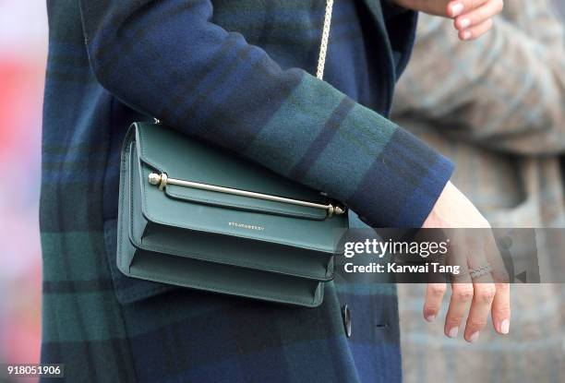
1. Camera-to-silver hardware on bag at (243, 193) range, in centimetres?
The depth is 144 centimeters.
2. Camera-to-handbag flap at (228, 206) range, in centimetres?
The depth is 143 centimeters.
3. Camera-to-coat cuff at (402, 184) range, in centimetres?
The depth is 144 centimeters.
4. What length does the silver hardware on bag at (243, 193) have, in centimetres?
I make the silver hardware on bag at (243, 193) about 18 centimeters.
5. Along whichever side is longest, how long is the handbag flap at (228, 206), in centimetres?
Maybe 19 centimeters.
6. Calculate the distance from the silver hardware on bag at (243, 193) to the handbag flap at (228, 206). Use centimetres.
Best guess: 2 centimeters.
